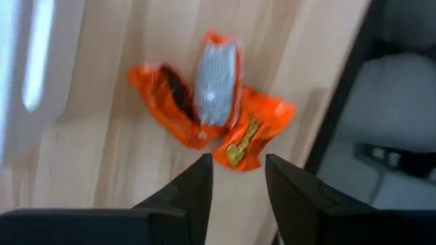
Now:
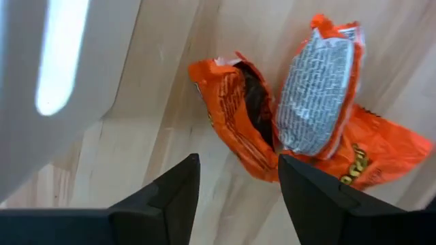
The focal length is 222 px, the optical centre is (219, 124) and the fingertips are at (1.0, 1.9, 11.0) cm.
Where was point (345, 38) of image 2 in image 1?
[229, 43]
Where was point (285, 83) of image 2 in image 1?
[195, 78]
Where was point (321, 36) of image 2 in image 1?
[214, 43]
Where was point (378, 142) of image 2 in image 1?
[264, 110]
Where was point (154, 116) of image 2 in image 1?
[103, 113]
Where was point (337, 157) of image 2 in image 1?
[239, 124]
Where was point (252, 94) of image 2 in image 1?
[175, 87]
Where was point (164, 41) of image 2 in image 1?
[104, 51]
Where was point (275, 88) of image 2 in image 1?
[191, 81]
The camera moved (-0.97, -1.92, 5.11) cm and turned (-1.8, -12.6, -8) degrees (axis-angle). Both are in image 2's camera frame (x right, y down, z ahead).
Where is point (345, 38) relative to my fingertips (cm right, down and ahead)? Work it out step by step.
In image 1: (229, 43)
Lens distortion: small
Corrected for the turn = (229, 43) rotated by (1.8, 12.6, 8) degrees = (292, 37)
Parallax in x = 292 - 345 = -53 px
Pixels from centre = 292 - 219 = 73 px
Depth = (focal length * move right - pixels from centre * move ahead) / parallax = (222 * (-0.97) - 73 * 5.11) / (-53) = (-215.34 - 373.03) / (-53) = -588.37 / (-53) = 11.1 cm
Right of the camera = (x - centre x) * depth / focal length = (345 - 219) * 11.1 / 222 = 6.3 cm
Down from the camera = (y - centre y) * depth / focal length = (38 - 124) * 11.1 / 222 = -4.3 cm
From the fingertips = (right, down, depth) - fingertips = (6.3, -4.3, 11.1) - (1.0, 1.9, 11.0) = (5.3, -6.2, 0.1) cm
If I closed now, would that point be between the fingertips? no
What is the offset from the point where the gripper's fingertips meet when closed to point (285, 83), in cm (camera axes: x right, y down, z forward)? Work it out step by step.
In image 1: (195, 78)
Lens distortion: small
Corrected for the turn = (195, 78) rotated by (1.8, 12.6, 8) degrees = (251, 71)
Parallax in x = 251 - 285 = -34 px
Pixels from centre = 251 - 219 = 32 px
Depth = (focal length * move right - pixels from centre * move ahead) / parallax = (222 * (-0.97) - 32 * 5.11) / (-34) = (-215.34 - 163.52) / (-34) = -378.86 / (-34) = 11.1 cm
Right of the camera = (x - centre x) * depth / focal length = (285 - 219) * 11.1 / 222 = 3.3 cm
Down from the camera = (y - centre y) * depth / focal length = (83 - 124) * 11.1 / 222 = -2.0 cm
From the fingertips = (right, down, depth) - fingertips = (3.3, -2.0, 11.1) - (1.0, 1.9, 11.0) = (2.3, -3.9, 0.1) cm
If I closed now, would that point be between the fingertips? no
